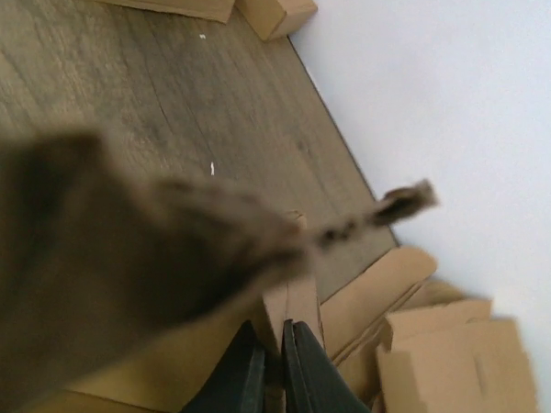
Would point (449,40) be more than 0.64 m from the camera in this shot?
No.
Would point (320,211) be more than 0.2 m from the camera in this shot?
Yes.
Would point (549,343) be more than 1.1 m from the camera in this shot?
No.
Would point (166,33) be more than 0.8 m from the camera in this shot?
No.
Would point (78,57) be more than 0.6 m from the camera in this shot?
No.
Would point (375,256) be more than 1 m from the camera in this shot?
No.
